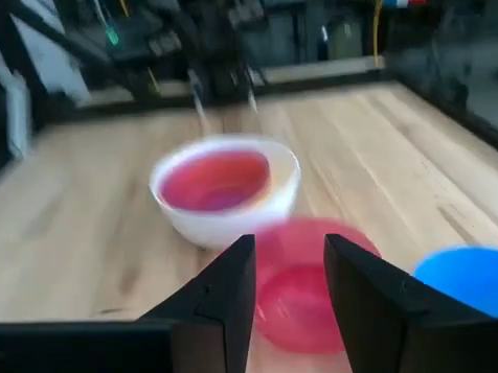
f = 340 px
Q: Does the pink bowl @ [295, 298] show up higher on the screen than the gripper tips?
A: No.
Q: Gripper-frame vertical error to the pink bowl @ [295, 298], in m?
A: Down 0.13 m.
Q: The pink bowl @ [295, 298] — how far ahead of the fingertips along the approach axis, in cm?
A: 14 cm.
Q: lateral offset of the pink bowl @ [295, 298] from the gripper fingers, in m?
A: Right 0.02 m.
